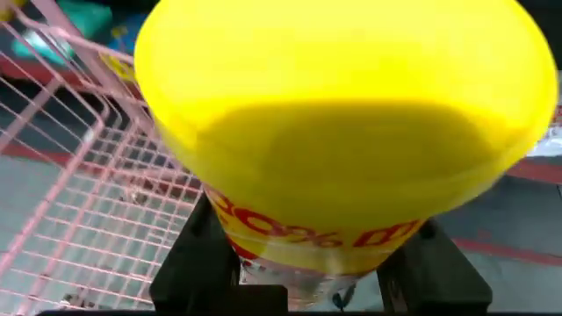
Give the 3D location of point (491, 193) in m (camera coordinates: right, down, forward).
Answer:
(0.778, 0.106, 1.055)

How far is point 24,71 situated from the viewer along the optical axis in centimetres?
61.4

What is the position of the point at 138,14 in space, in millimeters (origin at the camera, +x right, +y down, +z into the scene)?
(-366, -387, 729)

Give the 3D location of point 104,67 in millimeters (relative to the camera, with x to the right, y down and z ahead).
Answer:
(-266, -147, 427)

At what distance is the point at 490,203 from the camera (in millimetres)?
1041

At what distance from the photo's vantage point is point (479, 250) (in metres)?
1.014

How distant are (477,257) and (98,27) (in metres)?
1.363

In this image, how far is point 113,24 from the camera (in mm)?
708

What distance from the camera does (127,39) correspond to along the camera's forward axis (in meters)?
0.661

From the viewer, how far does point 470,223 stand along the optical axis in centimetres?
99.7

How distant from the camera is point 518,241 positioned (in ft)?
3.245

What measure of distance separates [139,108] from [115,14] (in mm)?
407

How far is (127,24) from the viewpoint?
2.302ft

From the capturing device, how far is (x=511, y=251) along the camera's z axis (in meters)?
0.992
